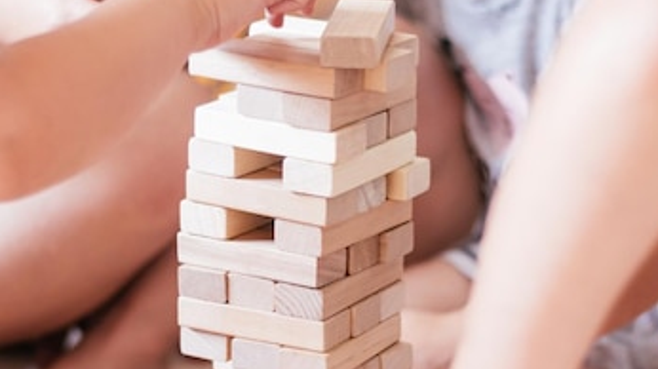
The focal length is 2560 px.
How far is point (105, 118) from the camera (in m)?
0.980
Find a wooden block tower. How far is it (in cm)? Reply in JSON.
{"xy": [303, 331], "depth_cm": 105.5}
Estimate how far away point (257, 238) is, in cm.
107.2
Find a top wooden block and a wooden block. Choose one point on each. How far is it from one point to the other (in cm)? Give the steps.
Top wooden block: at (358, 33), depth ≈ 102.9 cm
Wooden block: at (280, 198), depth ≈ 104.5 cm
Offset across the image ≈ 7.3 cm
Depth offset = 104.5 - 102.9 = 1.6 cm
Distance = √(offset across the image² + depth offset²) = √(7.3² + 1.6²) = 7.5 cm
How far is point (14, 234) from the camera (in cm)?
130.7
